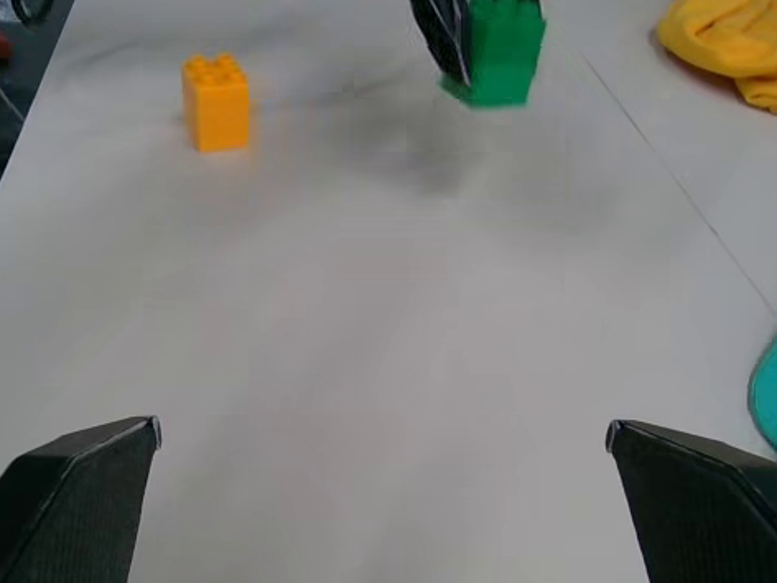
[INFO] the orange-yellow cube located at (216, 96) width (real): 3.5 cm.
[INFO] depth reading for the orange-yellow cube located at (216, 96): 34.1 cm.
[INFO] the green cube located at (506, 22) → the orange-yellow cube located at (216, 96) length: 15.0 cm.
